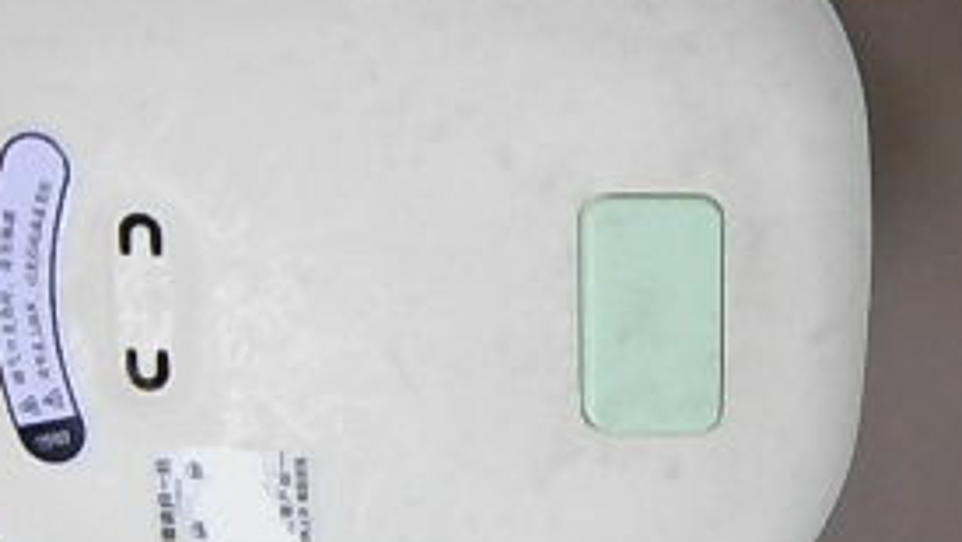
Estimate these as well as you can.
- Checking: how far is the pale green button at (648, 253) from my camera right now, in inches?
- 11.4 inches
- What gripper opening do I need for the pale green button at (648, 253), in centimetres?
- 2.5 centimetres
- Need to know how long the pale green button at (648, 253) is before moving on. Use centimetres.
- 4.4 centimetres
